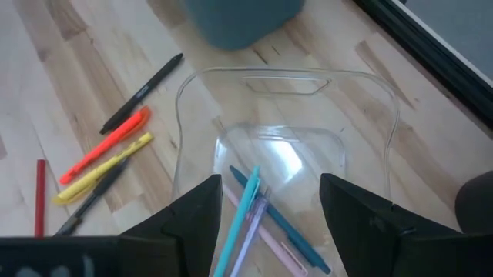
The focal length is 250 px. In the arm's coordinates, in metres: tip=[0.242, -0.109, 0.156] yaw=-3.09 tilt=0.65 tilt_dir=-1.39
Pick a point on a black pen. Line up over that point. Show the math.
Black pen: at (122, 115)
Going straight down, the gripper lands at: (272, 201)
Gap right in the image ~ -0.187 m
Gap up in the image ~ 0.107 m
Image right, in the arm's axes = (cos(yaw), sin(yaw)) = (cos(-3.09), sin(-3.09)) = (-0.999, -0.052)
Image up, in the arm's axes = (-sin(yaw), cos(yaw)) = (0.052, -0.999)
Move = gap right * image right + gap up * image up = -0.187 * (-0.999, -0.052) + 0.107 * (0.052, -0.999) = (0.192, -0.097) m
Target = tip + move = (0.242, -0.109) + (0.192, -0.097) = (0.434, -0.206) m
Distance to move = sqrt(0.192**2 + (-0.097)**2) = 0.215 m
Lined up before moving (within 0.02 m)? 0.215 >= 0.02, so no
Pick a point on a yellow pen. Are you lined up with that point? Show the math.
Yellow pen: at (81, 187)
Going straight down, the gripper lands at: (272, 201)
Gap right in the image ~ -0.221 m
Gap up in the image ~ 0.015 m
Image right, in the arm's axes = (cos(yaw), sin(yaw)) = (cos(-3.09), sin(-3.09)) = (-0.999, -0.052)
Image up, in the arm's axes = (-sin(yaw), cos(yaw)) = (0.052, -0.999)
Move = gap right * image right + gap up * image up = -0.221 * (-0.999, -0.052) + 0.015 * (0.052, -0.999) = (0.222, -0.003) m
Target = tip + move = (0.242, -0.109) + (0.222, -0.003) = (0.464, -0.112) m
Distance to move = sqrt(0.222**2 + (-0.003)**2) = 0.222 m
Lined up (within 0.02 m)? 0.222 >= 0.02, so no
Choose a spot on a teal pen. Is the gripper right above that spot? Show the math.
Teal pen: at (295, 237)
Going straight down, the gripper lands at: (272, 201)
Gap right in the image ~ 0.022 m
Gap up in the image ~ -0.036 m
Image right, in the arm's axes = (cos(yaw), sin(yaw)) = (cos(-3.09), sin(-3.09)) = (-0.999, -0.052)
Image up, in the arm's axes = (-sin(yaw), cos(yaw)) = (0.052, -0.999)
Move = gap right * image right + gap up * image up = 0.022 * (-0.999, -0.052) + (-0.036) * (0.052, -0.999) = (-0.024, 0.035) m
Target = tip + move = (0.242, -0.109) + (-0.024, 0.035) = (0.218, -0.074) m
Distance to move = sqrt((-0.024)**2 + 0.035**2) = 0.042 m
Lined up (within 0.02 m)? 0.042 >= 0.02, so no
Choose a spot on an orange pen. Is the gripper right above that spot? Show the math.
Orange pen: at (134, 123)
Going straight down, the gripper lands at: (272, 201)
Gap right in the image ~ -0.167 m
Gap up in the image ~ 0.094 m
Image right, in the arm's axes = (cos(yaw), sin(yaw)) = (cos(-3.09), sin(-3.09)) = (-0.999, -0.052)
Image up, in the arm's axes = (-sin(yaw), cos(yaw)) = (0.052, -0.999)
Move = gap right * image right + gap up * image up = -0.167 * (-0.999, -0.052) + 0.094 * (0.052, -0.999) = (0.172, -0.085) m
Target = tip + move = (0.242, -0.109) + (0.172, -0.085) = (0.414, -0.194) m
Distance to move = sqrt(0.172**2 + (-0.085)**2) = 0.192 m
Lined up (within 0.02 m)? 0.192 >= 0.02, so no
